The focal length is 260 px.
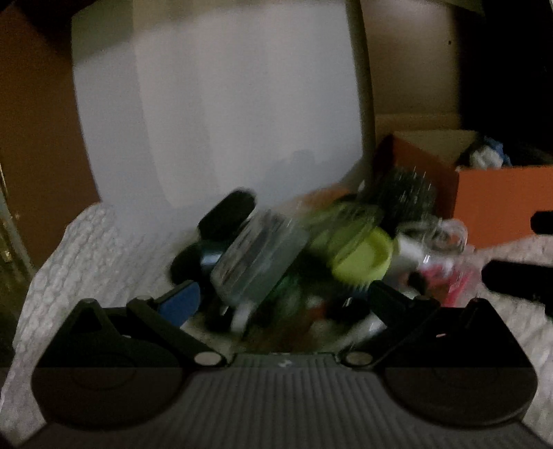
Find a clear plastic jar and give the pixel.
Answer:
[256, 256]

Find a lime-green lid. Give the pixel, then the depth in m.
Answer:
(363, 259), 0.210 m

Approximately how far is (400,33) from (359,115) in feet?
0.545

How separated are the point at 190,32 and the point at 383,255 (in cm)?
39.7

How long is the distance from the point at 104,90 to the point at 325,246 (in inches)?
16.51

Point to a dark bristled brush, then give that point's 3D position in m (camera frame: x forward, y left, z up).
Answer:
(404, 197), at (0.247, -0.120, 0.026)

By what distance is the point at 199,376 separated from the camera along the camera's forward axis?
0.052 meters

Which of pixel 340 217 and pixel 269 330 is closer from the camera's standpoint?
pixel 269 330

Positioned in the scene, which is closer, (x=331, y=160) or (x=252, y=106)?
(x=252, y=106)

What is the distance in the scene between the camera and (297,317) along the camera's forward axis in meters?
0.203

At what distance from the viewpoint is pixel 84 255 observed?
307mm

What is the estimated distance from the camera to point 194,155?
0.382m

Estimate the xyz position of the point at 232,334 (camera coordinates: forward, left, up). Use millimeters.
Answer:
(205, 48, -97)

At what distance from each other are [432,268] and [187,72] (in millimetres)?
415

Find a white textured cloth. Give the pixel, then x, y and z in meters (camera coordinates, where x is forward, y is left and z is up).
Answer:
(90,249), at (0.322, 0.313, -0.043)

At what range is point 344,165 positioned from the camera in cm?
41.8

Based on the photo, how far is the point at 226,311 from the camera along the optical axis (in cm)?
20.0

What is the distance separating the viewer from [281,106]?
1.200 ft

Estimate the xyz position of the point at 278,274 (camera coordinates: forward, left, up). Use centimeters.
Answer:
(20.0, 0.7, -4.1)

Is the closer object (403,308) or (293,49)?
(403,308)

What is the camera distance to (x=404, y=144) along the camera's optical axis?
1.094 ft
